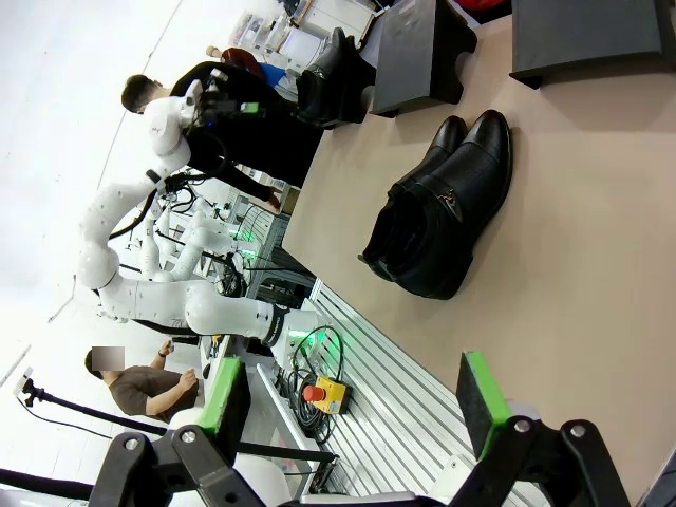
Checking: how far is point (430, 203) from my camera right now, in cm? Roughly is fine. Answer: about 45 cm
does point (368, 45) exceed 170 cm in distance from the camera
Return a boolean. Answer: true
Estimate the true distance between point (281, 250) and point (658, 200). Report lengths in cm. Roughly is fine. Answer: about 209 cm
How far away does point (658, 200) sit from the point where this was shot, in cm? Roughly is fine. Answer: about 26 cm
